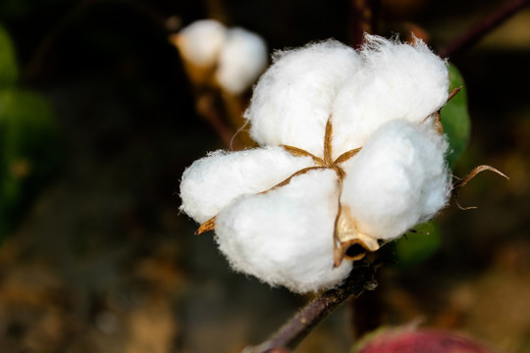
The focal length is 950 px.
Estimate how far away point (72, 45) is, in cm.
58.9
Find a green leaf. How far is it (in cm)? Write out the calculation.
Location: (456, 118)
Edge pixels: (451, 167), (456, 69)
Apparent size = √((456 − 451)² + (167 − 69)²) = 98 px
Actual size ≈ 3.2 cm
Distance from the camera = focal length × actual size ÷ apparent size = 950 × 3.2 ÷ 98 = 31.0 cm
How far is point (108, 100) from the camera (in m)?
0.60
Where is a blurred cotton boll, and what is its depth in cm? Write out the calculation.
Location: (221, 55)
Edge pixels: (170, 38), (263, 70)
Apparent size = √((263 − 170)² + (70 − 38)²) = 98 px
Actual size ≈ 4.6 cm
Distance from the camera = focal length × actual size ÷ apparent size = 950 × 4.6 ÷ 98 = 44.6 cm
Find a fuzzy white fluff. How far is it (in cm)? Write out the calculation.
Location: (312, 199)
Edge pixels: (224, 252), (442, 60)
Apparent size = √((442 − 224)² + (252 − 60)²) = 290 px
Actual size ≈ 7.5 cm
Distance from the camera = focal length × actual size ÷ apparent size = 950 × 7.5 ÷ 290 = 24.6 cm
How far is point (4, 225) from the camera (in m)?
0.44
